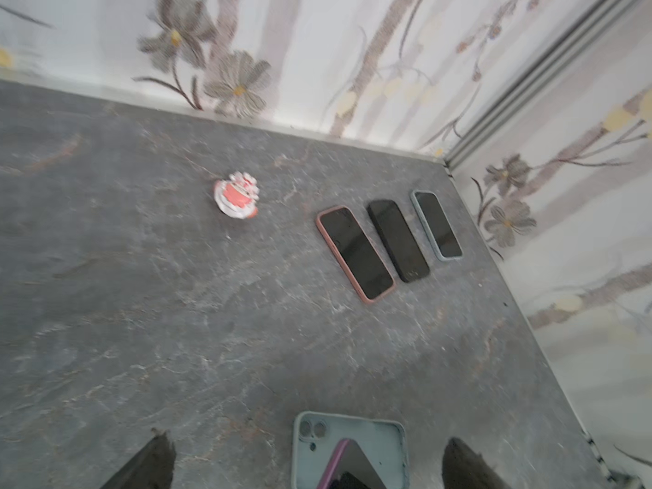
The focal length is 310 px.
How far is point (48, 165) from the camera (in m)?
0.331
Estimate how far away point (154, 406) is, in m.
0.283
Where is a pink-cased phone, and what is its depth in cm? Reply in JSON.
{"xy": [370, 301], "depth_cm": 45.5}
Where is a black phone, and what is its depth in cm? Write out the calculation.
Pixel: (385, 214)
Endpoints: (378, 200), (417, 278)
Span in pixels = √((417 - 378)² + (278 - 200)²) = 87 px
Actual span ≈ 15.1 cm
Distance = focal length × actual span / span in pixels = 310 × 15.1 / 87 = 53.8 cm
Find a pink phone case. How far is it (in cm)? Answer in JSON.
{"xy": [323, 485], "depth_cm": 19.9}
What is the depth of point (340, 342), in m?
0.408
